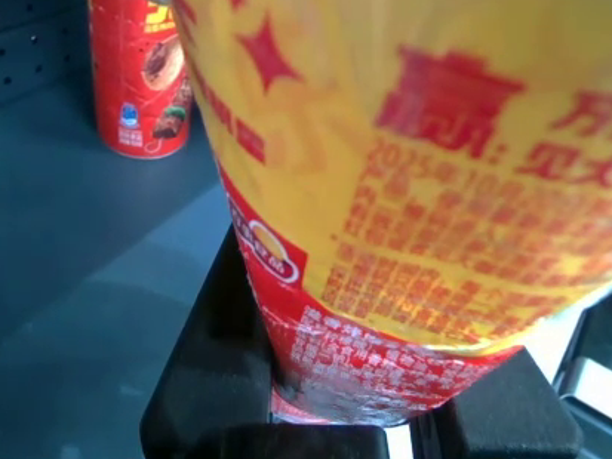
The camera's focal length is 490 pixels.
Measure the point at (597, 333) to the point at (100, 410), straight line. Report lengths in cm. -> As the crow flies, the point at (597, 333) to the point at (100, 410) is 37.5cm.
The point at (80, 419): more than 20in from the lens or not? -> No
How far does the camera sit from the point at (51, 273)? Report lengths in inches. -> The point at (51, 273) is at a depth of 9.7in.
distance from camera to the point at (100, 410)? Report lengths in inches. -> The point at (100, 410) appears at a camera distance of 8.5in.
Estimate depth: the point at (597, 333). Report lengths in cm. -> The point at (597, 333) is at a depth of 39.9cm.
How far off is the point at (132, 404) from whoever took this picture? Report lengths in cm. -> In this image, the depth of the point at (132, 404) is roughly 22.2cm.
